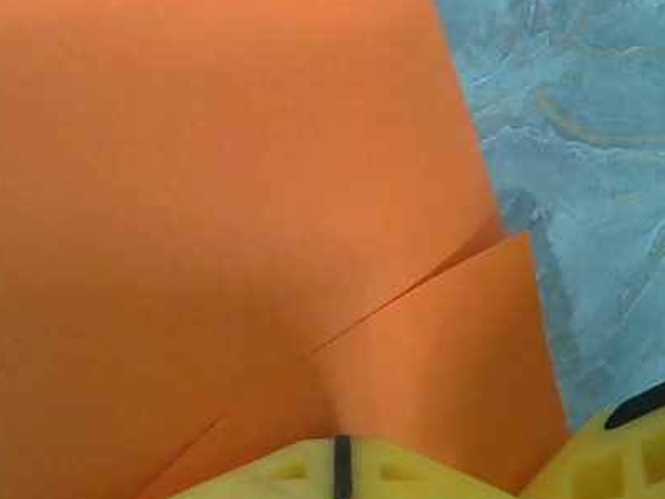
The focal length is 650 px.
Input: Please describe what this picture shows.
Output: The picture shows orange paper with a slit running in from its edge, lying on a blue-grey marbled surface, with yellow gripper fingers at the bottom of the view.
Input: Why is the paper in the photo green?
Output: The paper is not green; it is orange.
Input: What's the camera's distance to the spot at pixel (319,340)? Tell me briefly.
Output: I'd estimate 9.3cm.
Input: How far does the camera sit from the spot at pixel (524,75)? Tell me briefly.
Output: It's about 11.3cm away.
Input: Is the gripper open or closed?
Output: The gripper appears to be closed.
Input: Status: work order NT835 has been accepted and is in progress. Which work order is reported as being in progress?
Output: Work order NT835
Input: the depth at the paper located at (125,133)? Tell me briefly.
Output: Around 7.7cm.
